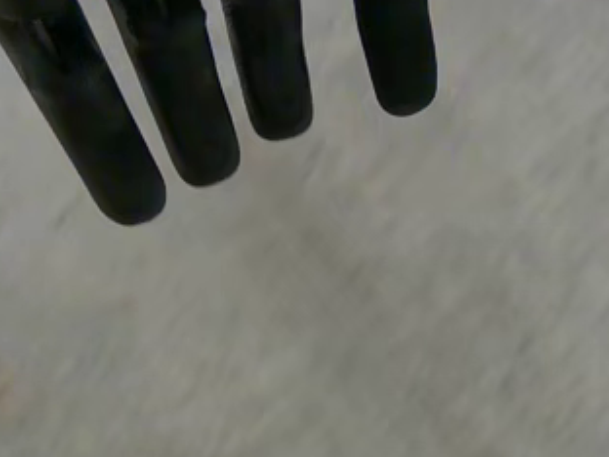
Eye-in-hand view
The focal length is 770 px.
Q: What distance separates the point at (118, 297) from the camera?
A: 61 centimeters
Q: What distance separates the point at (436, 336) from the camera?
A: 66 centimeters
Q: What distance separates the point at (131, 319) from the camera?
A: 61 centimeters
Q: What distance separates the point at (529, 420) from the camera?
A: 66 centimeters
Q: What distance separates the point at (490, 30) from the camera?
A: 74 centimeters
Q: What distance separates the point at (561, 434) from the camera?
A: 66 centimeters
